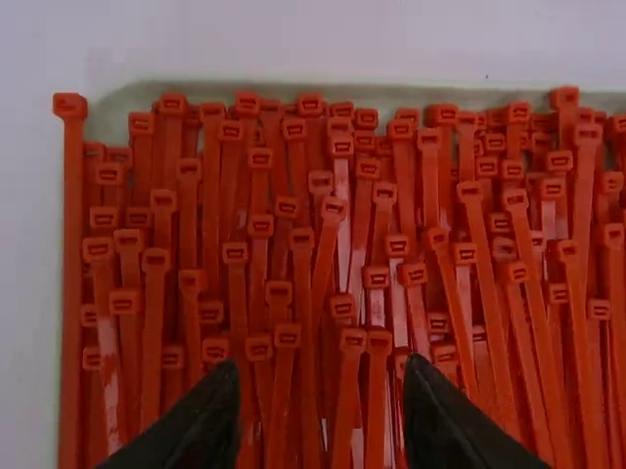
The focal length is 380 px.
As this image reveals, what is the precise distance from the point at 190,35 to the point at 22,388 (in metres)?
0.147

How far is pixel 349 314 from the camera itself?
13.9cm

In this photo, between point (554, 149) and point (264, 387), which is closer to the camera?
point (264, 387)

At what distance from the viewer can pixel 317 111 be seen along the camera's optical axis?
14.6cm

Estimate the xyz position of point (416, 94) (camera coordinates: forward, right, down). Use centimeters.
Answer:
(15.5, 3.9, -5.9)

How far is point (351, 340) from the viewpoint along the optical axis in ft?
0.453

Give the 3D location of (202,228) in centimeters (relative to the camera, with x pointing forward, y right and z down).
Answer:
(14.0, -4.3, -0.4)

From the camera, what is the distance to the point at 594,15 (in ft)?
0.575

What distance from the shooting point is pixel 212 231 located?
13.9 cm

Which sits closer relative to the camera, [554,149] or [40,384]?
[40,384]

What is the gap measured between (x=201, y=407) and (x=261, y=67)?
13.3cm

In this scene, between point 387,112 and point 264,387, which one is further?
point 387,112

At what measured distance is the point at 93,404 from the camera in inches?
5.05

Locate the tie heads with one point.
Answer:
[334, 205]

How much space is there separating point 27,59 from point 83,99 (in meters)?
0.039

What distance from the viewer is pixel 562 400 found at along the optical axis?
0.471 ft

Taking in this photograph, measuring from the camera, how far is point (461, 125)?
0.153m

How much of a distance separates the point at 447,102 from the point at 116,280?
0.474 ft
